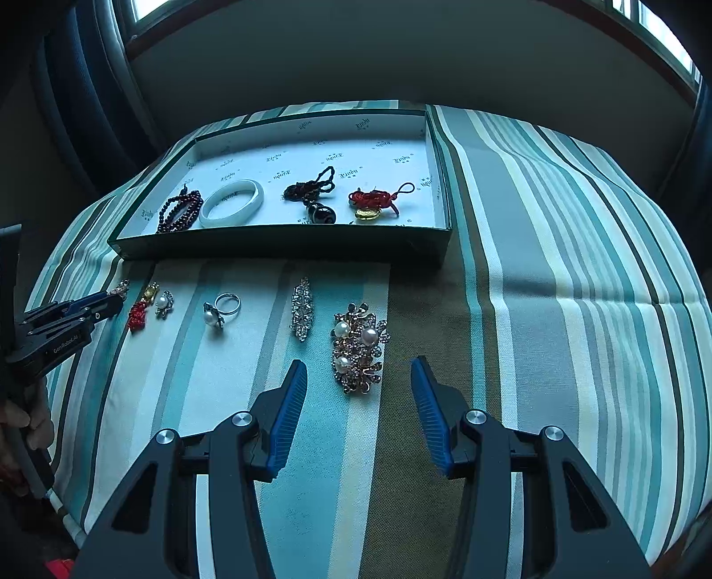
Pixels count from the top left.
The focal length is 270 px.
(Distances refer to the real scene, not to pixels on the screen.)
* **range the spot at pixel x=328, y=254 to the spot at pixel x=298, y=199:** 8 centimetres
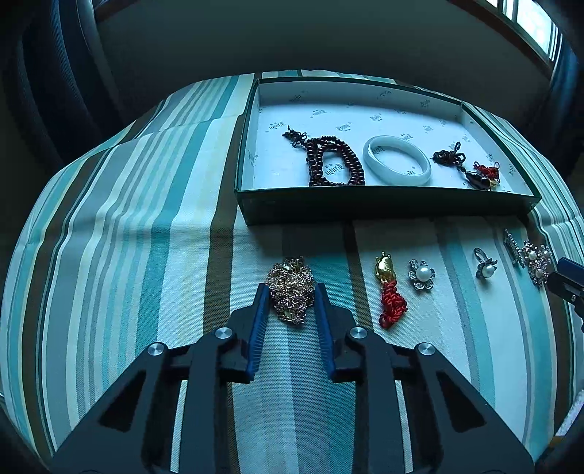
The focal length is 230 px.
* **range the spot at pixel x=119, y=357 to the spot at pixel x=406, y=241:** 22 centimetres
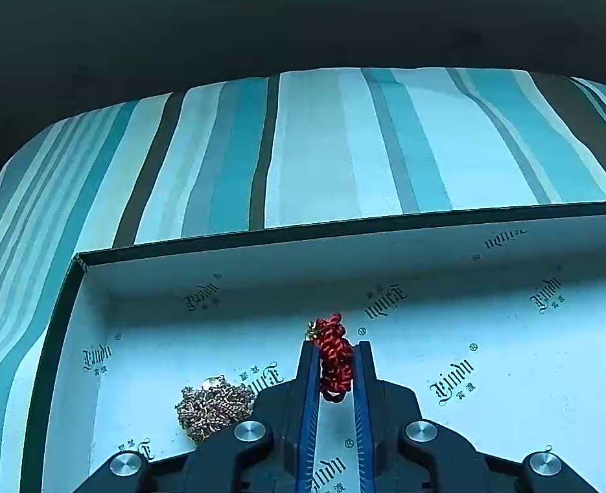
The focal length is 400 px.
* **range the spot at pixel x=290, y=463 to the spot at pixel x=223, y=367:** 8 centimetres
